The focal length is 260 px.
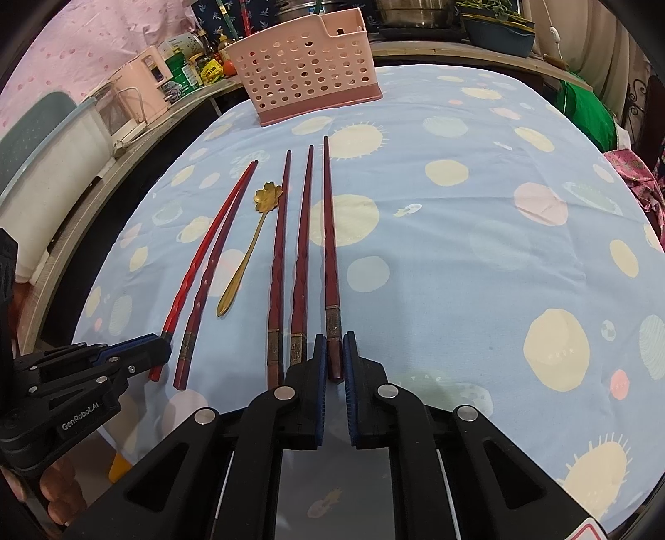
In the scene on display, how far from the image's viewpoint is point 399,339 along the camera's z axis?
0.121 m

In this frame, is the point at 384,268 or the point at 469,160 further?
the point at 469,160

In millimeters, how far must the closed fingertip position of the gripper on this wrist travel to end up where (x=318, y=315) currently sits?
22

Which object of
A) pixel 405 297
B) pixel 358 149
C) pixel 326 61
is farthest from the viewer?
pixel 326 61

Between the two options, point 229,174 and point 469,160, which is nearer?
point 469,160

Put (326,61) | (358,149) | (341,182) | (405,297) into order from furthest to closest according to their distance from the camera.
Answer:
(326,61)
(358,149)
(341,182)
(405,297)

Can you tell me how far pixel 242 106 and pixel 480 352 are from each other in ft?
2.038

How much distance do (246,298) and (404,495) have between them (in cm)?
14.2

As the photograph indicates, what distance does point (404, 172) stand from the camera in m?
0.184

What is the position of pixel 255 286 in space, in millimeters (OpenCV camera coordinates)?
(-51, 5, 161)

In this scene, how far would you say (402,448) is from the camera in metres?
0.054

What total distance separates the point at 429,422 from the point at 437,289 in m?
0.080

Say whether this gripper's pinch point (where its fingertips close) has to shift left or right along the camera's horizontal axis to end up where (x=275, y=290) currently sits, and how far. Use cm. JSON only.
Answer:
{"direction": "left", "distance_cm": 3.6}

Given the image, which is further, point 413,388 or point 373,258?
point 373,258

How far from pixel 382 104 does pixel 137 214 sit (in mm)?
384

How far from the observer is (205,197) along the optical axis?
249 millimetres

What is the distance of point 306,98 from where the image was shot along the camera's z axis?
285 millimetres

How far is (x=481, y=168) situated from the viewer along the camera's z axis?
0.166 metres

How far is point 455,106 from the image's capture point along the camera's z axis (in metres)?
0.231

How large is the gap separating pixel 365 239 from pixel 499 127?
205 millimetres

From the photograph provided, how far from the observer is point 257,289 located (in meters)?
0.160

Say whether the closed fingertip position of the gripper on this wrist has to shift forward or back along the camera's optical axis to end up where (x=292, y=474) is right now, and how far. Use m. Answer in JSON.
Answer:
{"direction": "back", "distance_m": 0.033}

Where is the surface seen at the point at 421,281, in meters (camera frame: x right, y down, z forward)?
(0.047, 0.001, 0.134)

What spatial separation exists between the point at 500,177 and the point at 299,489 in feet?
0.783

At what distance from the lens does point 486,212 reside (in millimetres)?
145

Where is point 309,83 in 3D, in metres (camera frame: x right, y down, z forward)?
(-0.034, -0.261, 0.269)

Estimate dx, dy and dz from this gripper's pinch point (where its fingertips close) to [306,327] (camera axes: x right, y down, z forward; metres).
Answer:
(-0.016, -0.011, 0.007)
